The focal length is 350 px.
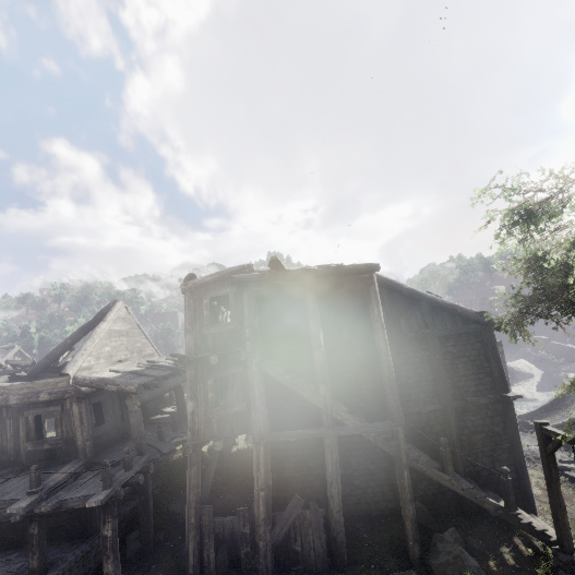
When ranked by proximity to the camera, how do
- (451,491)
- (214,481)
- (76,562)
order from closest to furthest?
(76,562), (451,491), (214,481)

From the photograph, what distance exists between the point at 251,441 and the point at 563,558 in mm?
9445

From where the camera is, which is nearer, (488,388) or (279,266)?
(279,266)

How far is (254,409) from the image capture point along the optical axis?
11.6 metres

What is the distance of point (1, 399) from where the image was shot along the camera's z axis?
1311cm

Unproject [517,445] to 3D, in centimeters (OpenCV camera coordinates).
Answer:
(911, 629, 1325)

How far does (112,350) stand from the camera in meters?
16.5

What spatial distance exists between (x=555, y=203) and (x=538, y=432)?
24.6 ft

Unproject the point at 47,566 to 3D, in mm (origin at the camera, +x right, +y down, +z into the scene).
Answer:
(-7321, 8591, 10770)

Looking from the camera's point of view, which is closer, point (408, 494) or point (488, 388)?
point (408, 494)

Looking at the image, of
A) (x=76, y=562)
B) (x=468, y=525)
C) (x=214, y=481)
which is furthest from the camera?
(x=214, y=481)

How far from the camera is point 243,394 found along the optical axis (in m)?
12.0

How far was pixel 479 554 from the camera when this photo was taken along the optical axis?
10921 mm

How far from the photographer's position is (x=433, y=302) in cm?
1441

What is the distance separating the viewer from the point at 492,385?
13802 millimetres

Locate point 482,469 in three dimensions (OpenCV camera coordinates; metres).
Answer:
(7.71, 7.22, 13.25)

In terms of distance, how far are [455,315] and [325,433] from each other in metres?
7.51

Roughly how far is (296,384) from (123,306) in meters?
10.5

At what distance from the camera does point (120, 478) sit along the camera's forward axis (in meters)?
11.0

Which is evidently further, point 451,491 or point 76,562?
point 451,491

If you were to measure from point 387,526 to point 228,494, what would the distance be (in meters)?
6.79

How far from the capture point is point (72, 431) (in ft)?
42.3

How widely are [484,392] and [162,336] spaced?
4591 cm
